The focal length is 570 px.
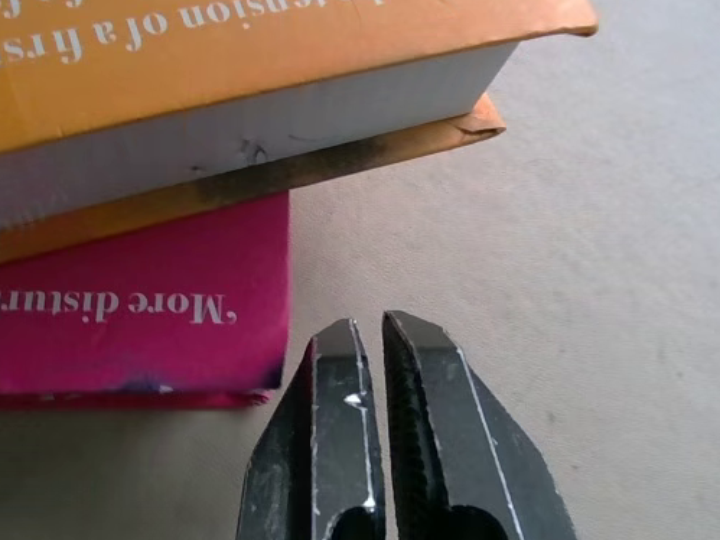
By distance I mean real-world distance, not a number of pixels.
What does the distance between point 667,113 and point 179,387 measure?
0.165m

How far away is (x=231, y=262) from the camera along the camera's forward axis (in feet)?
0.333

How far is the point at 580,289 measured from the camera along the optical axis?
0.476 ft

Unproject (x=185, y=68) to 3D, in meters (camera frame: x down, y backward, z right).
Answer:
(-0.029, -0.080, -0.025)

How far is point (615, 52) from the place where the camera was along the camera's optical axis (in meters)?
0.183

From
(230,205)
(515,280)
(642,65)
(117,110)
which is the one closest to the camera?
(117,110)

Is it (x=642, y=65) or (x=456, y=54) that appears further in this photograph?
(x=642, y=65)

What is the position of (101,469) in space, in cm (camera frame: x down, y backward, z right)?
(3.8, -10.3, -4.8)

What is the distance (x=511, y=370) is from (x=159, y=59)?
9.7 cm

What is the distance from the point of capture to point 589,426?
13.0 cm

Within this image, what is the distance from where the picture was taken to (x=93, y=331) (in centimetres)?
9.2

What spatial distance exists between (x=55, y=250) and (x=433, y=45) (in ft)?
0.236

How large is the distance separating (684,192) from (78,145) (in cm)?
16.0

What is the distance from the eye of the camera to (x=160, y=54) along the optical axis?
0.263 ft

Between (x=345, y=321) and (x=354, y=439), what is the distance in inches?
1.01

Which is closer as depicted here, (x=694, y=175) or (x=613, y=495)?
(x=613, y=495)

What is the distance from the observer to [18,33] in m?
0.077

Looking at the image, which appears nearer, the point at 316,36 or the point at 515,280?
the point at 316,36

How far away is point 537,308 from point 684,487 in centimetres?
4.9

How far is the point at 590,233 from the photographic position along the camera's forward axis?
15.3 centimetres

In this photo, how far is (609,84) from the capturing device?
177 mm

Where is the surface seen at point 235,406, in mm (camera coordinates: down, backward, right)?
(28, -114, -25)

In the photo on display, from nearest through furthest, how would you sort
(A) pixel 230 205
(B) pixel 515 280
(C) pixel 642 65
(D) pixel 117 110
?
(D) pixel 117 110, (A) pixel 230 205, (B) pixel 515 280, (C) pixel 642 65
